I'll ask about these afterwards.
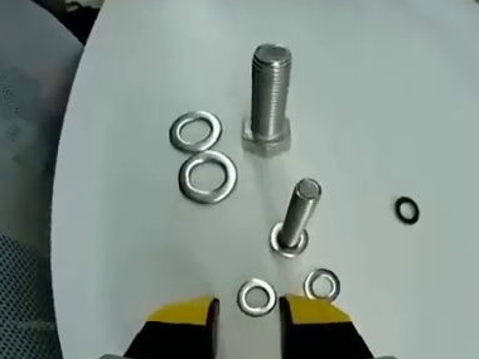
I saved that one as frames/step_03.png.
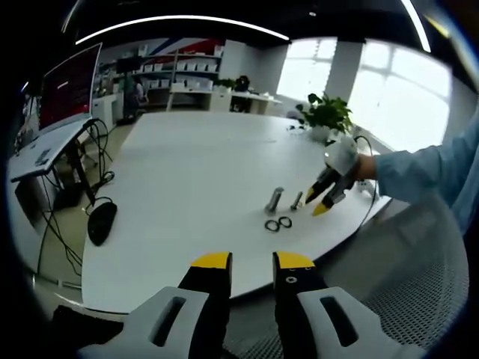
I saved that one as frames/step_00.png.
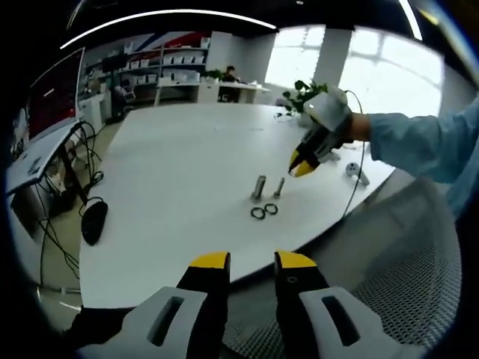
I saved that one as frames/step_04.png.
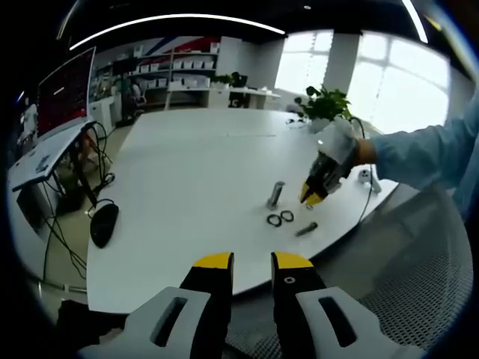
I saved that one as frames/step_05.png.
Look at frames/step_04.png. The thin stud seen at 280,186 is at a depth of 39.1cm.
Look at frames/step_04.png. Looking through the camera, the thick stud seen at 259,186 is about 36.1cm away.
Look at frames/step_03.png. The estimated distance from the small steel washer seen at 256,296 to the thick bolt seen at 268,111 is 9.7cm.
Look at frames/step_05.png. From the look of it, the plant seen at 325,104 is 85.8cm from the camera.
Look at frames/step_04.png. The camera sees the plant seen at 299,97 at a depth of 96.9cm.
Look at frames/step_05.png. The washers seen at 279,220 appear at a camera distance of 34.8cm.
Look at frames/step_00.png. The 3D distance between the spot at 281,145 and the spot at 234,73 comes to 501.7cm.
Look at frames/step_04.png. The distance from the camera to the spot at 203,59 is 386.4cm.
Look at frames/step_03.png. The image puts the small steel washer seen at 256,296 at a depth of 12.7cm.
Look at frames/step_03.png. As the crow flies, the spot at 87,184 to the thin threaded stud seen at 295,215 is 14.1cm.
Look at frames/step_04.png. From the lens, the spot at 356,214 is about 41.5cm away.
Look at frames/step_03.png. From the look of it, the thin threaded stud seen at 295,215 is 10.2cm from the camera.
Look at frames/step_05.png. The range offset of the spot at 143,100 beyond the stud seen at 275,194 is 275.4cm.
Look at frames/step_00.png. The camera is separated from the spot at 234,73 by 435.1cm.
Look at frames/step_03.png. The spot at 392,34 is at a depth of 26.0cm.
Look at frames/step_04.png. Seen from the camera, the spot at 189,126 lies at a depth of 67.8cm.
